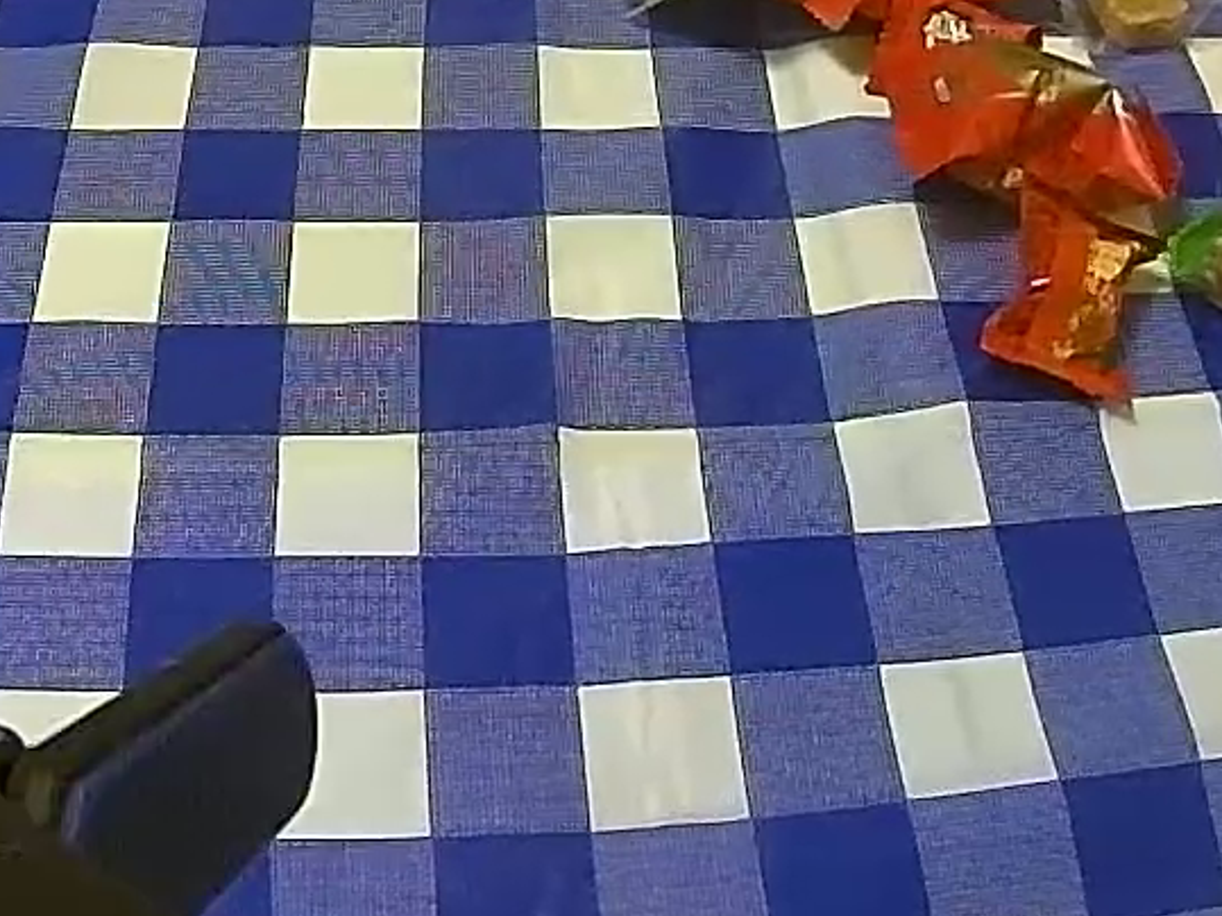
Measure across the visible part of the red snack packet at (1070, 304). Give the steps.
True size ≈ 3.5 cm
Endpoints: (1051, 376), (1094, 220)
Apparent size = sqrt((1094 - 1051)^2 + (376 - 220)^2) = 162 px
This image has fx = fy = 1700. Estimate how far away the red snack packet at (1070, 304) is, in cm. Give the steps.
Depth = focal length * true size / apparent size = 1700 * 3.5 / 162 = 36.7 cm
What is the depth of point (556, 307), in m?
0.35
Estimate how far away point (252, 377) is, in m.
0.32
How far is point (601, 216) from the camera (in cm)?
36.8
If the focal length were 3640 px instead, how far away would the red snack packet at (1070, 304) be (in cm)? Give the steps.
Depth = focal length * true size / apparent size = 3640 * 3.5 / 162 = 78.6 cm
